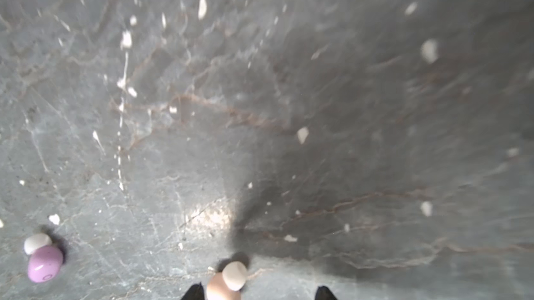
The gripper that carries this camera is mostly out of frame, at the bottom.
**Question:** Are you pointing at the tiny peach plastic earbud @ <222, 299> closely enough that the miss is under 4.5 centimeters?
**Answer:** Yes.

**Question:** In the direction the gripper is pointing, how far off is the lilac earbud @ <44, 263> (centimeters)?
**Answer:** For the fingertips to be even with the lilac earbud @ <44, 263>, the arm must advance 2.9 centimeters.

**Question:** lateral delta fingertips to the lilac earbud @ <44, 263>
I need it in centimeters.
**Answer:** With respect to the gripper tips, the lateral displacement of the lilac earbud @ <44, 263> is 13.1 centimeters to the left.

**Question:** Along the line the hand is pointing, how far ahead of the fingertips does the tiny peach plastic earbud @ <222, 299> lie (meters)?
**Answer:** The remaining forward travel before the fingers are even with the tiny peach plastic earbud @ <222, 299> is 0.008 meters.

